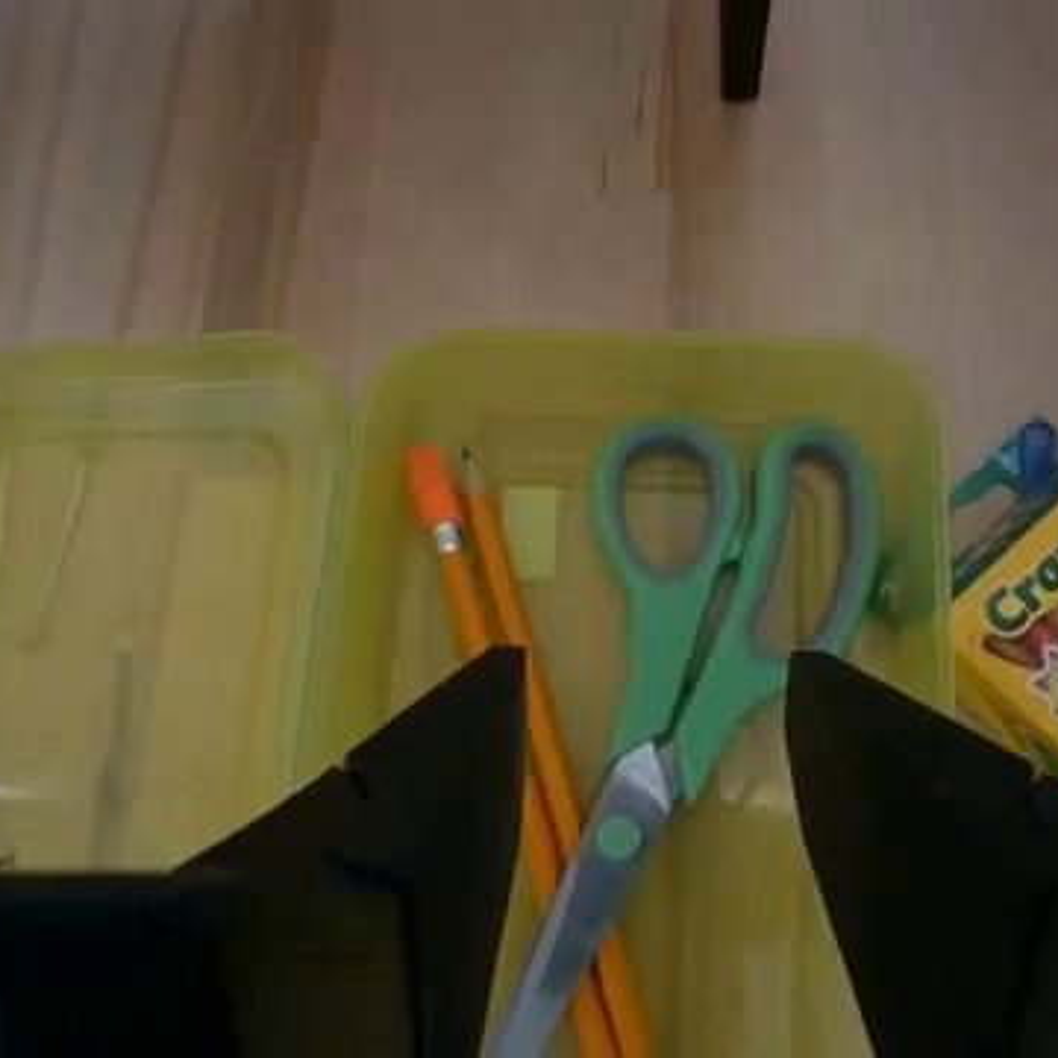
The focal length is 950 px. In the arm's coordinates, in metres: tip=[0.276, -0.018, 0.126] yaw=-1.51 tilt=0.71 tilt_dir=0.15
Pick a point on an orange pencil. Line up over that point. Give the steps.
Orange pencil: at (433, 489)
Spot straight below the gripper: (675, 801)
Gap right in the picture ≈ -0.059 m
Gap up in the picture ≈ 0.080 m
Picture right, in the arm's axes = (cos(yaw), sin(yaw)) = (cos(-1.51), sin(-1.51)) = (0.061, -0.998)
Picture up, in the arm's axes = (-sin(yaw), cos(yaw)) = (0.998, 0.061)
Move = gap right * picture right + gap up * picture up = -0.059 * (0.061, -0.998) + 0.080 * (0.998, 0.061) = (0.076, 0.064) m
New position = tip + move = (0.276, -0.018) + (0.076, 0.064) = (0.352, 0.046) m
Distance to move = sqrt(0.076^2 + 0.064^2) = 0.099 m
Lined up before moving (within 0.02 m)? 0.099 >= 0.02, so no
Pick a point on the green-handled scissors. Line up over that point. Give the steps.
Green-handled scissors: at (686, 703)
Spot straight below the gripper: (675, 801)
Gap right in the picture ≈ 0.003 m
Gap up in the picture ≈ 0.023 m
Picture right, in the arm's axes = (cos(yaw), sin(yaw)) = (cos(-1.51), sin(-1.51)) = (0.061, -0.998)
Picture up, in the arm's axes = (-sin(yaw), cos(yaw)) = (0.998, 0.061)
Move = gap right * picture right + gap up * picture up = 0.003 * (0.061, -0.998) + 0.023 * (0.998, 0.061) = (0.023, -0.002) m
New position = tip + move = (0.276, -0.018) + (0.023, -0.002) = (0.299, -0.020) m
Distance to move = sqrt(0.023^2 + (-0.002)^2) = 0.023 m
Lined up before moving (within 0.02 m)? 0.023 >= 0.02, so no
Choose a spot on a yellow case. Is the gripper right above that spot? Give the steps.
Yellow case: at (139, 618)
Spot straight below the gripper: (675, 801)
Gap right in the picture ≈ -0.141 m
Gap up in the picture ≈ 0.050 m
Picture right, in the arm's axes = (cos(yaw), sin(yaw)) = (cos(-1.51), sin(-1.51)) = (0.061, -0.998)
Picture up, in the arm's axes = (-sin(yaw), cos(yaw)) = (0.998, 0.061)
Move = gap right * picture right + gap up * picture up = -0.141 * (0.061, -0.998) + 0.050 * (0.998, 0.061) = (0.041, 0.144) m
New position = tip + move = (0.276, -0.018) + (0.041, 0.144) = (0.317, 0.126) m
Distance to move = sqrt(0.041^2 + 0.144^2) = 0.150 m
Lined up (within 0.02 m)? 0.150 >= 0.02, so no
